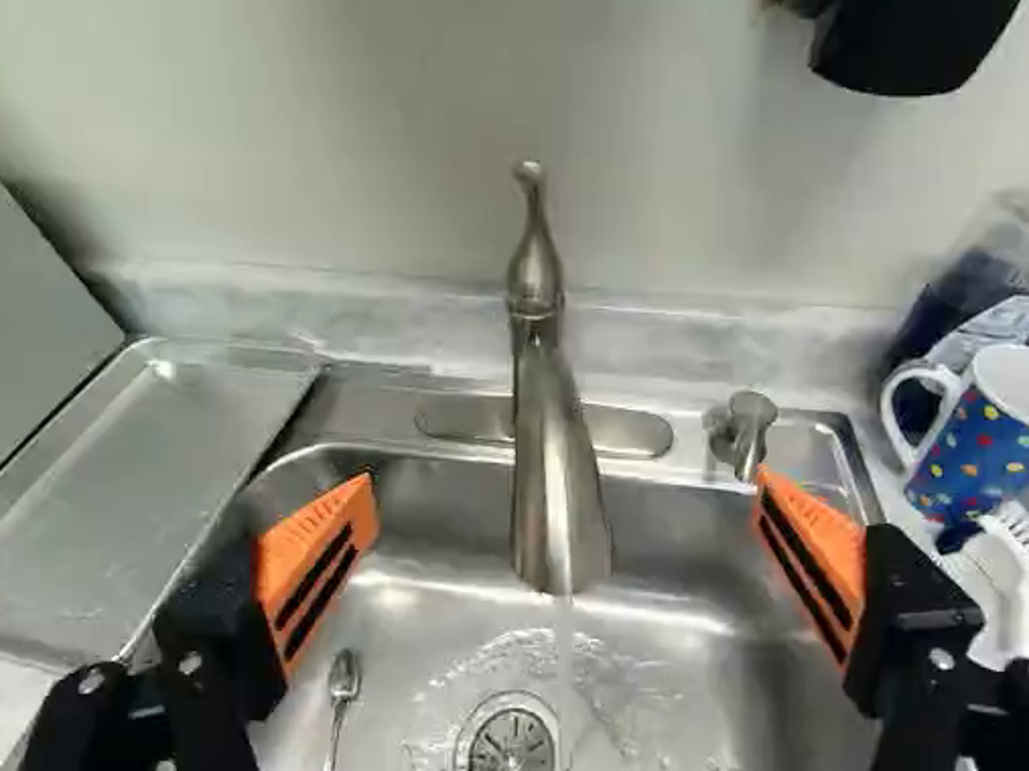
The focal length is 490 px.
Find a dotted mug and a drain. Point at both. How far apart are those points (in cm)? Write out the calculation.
Dotted mug: at (1021, 410), depth ≈ 33.2 cm
Drain: at (508, 745), depth ≈ 49.5 cm
Difference in the image plane ≈ 51.5 cm
Depth difference = 49.5 - 33.2 = 16.3 cm
Distance = √(difference in the image plane² + depth difference²) = √(51.5² + 16.3²) = 54.0 cm
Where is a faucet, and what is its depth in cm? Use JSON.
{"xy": [563, 548], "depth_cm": 22.5}
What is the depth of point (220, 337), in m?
0.572
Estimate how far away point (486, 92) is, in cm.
37.6
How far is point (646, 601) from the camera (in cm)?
55.5
